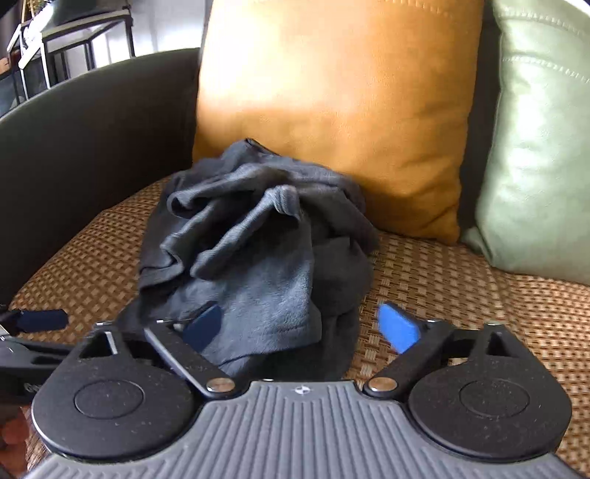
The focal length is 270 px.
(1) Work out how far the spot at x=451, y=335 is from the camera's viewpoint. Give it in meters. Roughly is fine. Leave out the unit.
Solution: 0.08
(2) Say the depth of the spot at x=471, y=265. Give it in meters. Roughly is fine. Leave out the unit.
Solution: 0.27
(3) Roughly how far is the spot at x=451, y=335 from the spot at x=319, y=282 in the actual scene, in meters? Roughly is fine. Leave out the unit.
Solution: 0.11
